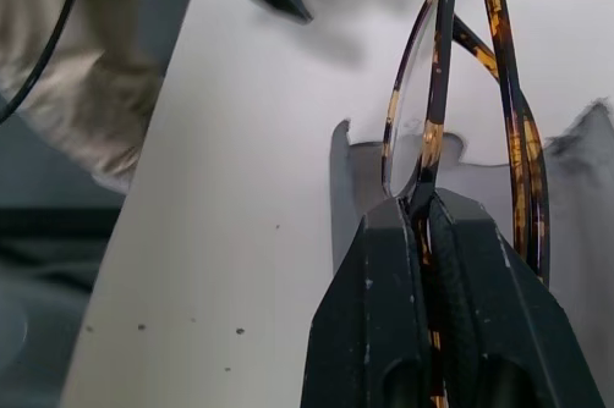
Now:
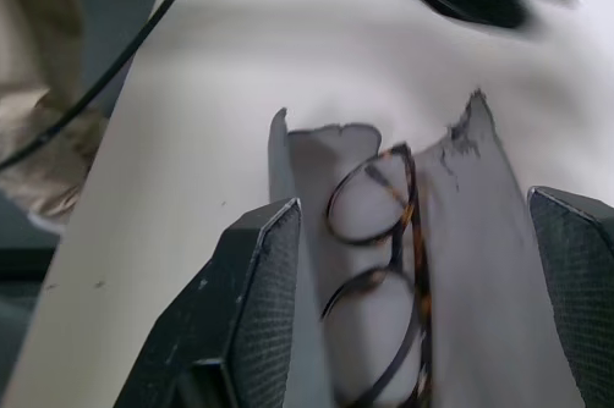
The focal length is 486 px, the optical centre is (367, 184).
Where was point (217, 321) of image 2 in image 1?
on the gripper
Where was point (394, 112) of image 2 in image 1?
[478, 114]
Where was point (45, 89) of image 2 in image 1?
[101, 51]
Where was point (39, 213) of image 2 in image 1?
[103, 172]
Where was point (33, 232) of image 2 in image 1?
[99, 191]
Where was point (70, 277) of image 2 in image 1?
[110, 316]
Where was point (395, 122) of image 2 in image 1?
[479, 126]
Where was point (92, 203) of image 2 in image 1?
[133, 224]
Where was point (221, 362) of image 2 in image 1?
on the gripper
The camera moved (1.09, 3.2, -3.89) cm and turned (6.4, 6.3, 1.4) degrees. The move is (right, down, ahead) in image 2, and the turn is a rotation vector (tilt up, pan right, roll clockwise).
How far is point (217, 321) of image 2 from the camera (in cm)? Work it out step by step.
Same point in image 1: it moves with the camera, so can't triangulate
Depth ≈ 6.2 cm
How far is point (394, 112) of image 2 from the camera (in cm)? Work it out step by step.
Same point in image 1: (478, 114)
Lens distortion: small
With the camera's turn undone = (478, 114) rotated by (-6.4, -6.3, -1.4) degrees = (421, 168)
Parallax in y = 168 - 112 = 56 px
Pixels from centre = 168 - 184 = -16 px
Depth = (focal length * move down - pixels from centre * move ahead) / parallax = (486 * 3.2 - (-16) * (-3.89)) / 56 = (1555.2 - 62.24) / 56 = 1492.96 / 56 = 26.7 cm
